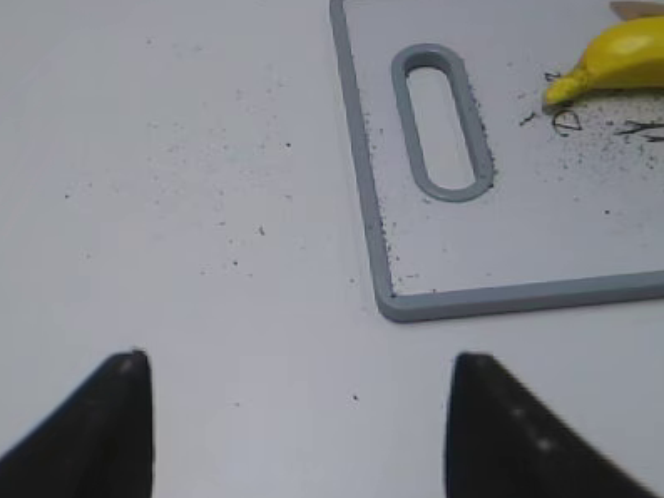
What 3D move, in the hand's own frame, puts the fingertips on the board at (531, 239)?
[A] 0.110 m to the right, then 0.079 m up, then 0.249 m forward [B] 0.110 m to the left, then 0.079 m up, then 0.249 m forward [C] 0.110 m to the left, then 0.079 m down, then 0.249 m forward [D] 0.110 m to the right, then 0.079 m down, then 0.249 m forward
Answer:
D
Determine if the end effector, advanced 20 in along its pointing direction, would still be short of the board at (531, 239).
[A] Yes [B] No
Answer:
B
